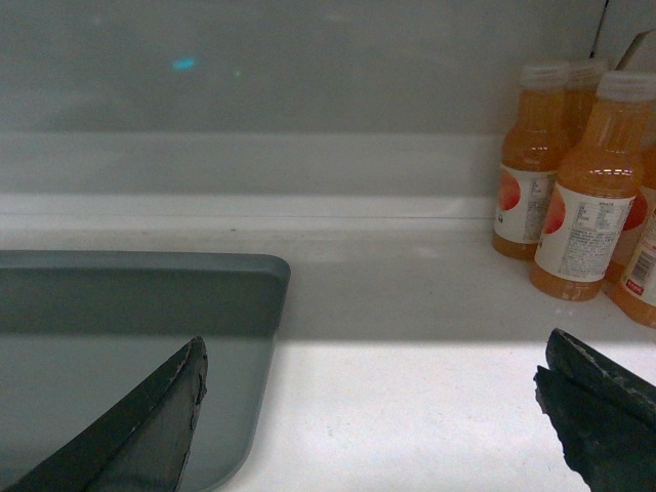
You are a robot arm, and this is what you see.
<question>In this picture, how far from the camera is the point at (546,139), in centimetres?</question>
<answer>38.7</answer>
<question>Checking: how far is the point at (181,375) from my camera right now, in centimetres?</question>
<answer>8.3</answer>
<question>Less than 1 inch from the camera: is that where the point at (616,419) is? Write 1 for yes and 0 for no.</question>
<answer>0</answer>
